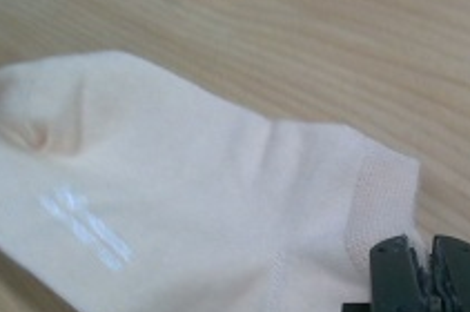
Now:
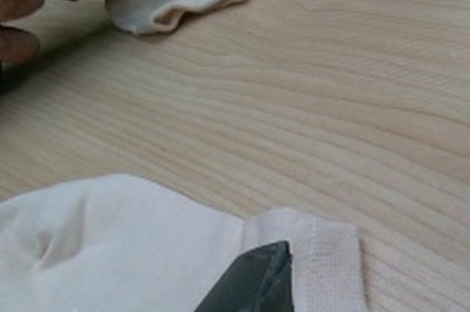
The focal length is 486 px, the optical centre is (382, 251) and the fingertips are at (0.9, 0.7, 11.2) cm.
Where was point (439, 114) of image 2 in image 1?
out of view
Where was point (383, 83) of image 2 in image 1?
[426, 50]
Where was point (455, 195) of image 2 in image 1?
out of view
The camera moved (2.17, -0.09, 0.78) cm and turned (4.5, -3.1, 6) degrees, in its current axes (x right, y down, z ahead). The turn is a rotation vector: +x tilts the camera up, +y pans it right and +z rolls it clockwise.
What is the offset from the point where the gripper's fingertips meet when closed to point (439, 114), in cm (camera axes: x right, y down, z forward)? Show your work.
In image 1: out of view, so can't triangulate
Estimated depth ≈ 19.2 cm
Right of the camera = (x - centre x) · depth / focal length = (439 - 382) · 19.2 / 486 = 2.3 cm
Down from the camera = (y - centre y) · depth / focal length = (114 - 251) · 19.2 / 486 = -5.4 cm
From the fingertips = (right, down, depth) - fingertips = (2.3, -5.4, 19.2) - (0.9, 0.7, 11.2) = (1.4, -6.1, 8.0) cm
Would the fingertips close on that exact spot? no
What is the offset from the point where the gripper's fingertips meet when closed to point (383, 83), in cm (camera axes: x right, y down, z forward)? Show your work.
In image 1: (426, 50)
Lens distortion: small
With the camera's turn undone = (426, 50) rotated by (-4.5, 3.1, -6) degrees = (432, 88)
Shift in x = 432 - 383 = 49 px
Pixels from centre = 432 - 382 = 50 px
Depth = (focal length · move right - pixels from centre · move ahead) / shift = (486 · 2.17 - 50 · 0.78) / 49 = (1054.62 - 39) / 49 = 1015.62 / 49 = 20.7 cm
Right of the camera = (x - centre x) · depth / focal length = (383 - 382) · 20.7 / 486 = 0.0 cm
Down from the camera = (y - centre y) · depth / focal length = (83 - 251) · 20.7 / 486 = -7.2 cm
From the fingertips = (right, down, depth) - fingertips = (0.0, -7.2, 20.7) - (0.9, 0.7, 11.2) = (-0.9, -7.9, 9.5) cm
Would the fingertips close on that exact spot? no
